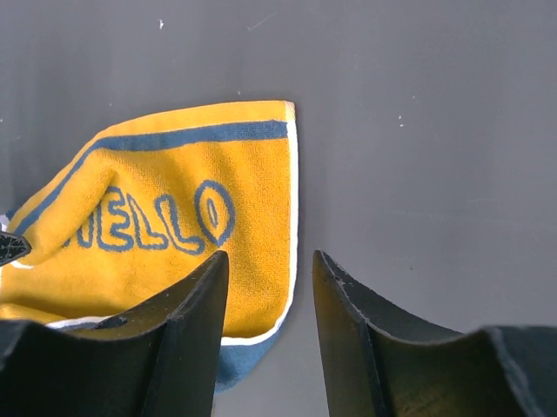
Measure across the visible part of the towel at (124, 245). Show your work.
Actual span ≈ 19.1 cm
Edge pixels: (31, 245), (296, 245)
Span in the image = 296 − 31 = 265 px
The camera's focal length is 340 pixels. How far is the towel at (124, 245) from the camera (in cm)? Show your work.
Depth = focal length × actual span / span in the image = 340 × 19.1 / 265 = 24.5 cm
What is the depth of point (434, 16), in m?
0.209
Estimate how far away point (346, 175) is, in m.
0.226
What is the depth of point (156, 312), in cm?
8.1
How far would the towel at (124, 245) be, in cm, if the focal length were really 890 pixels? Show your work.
Depth = focal length × actual span / span in the image = 890 × 19.1 / 265 = 64.1 cm
